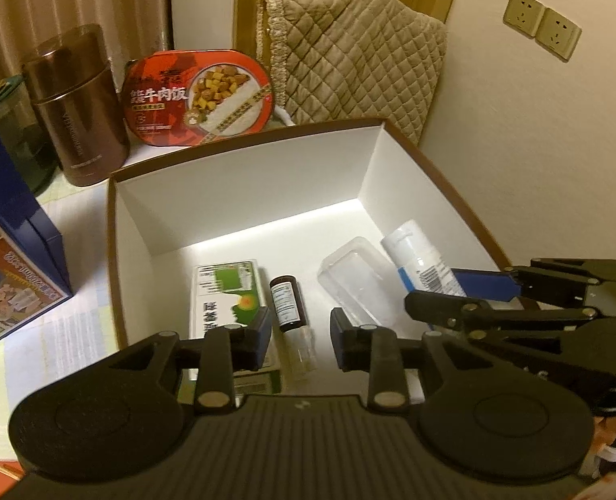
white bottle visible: yes
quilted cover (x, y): (351, 62)
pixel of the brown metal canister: (77, 106)
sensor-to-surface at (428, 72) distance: 20.4 inches
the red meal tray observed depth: 12.6 inches
